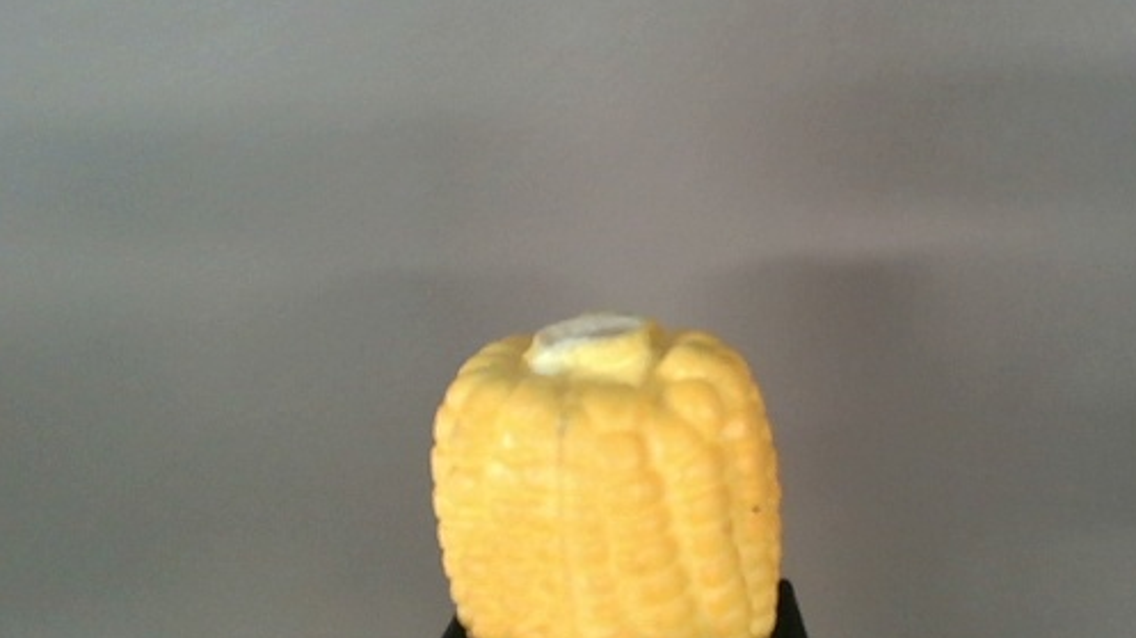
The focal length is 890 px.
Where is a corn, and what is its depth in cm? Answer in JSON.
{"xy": [604, 444], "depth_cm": 11.5}
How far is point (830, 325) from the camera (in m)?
0.224
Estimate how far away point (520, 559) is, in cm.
12.1
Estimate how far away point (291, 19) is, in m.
0.213
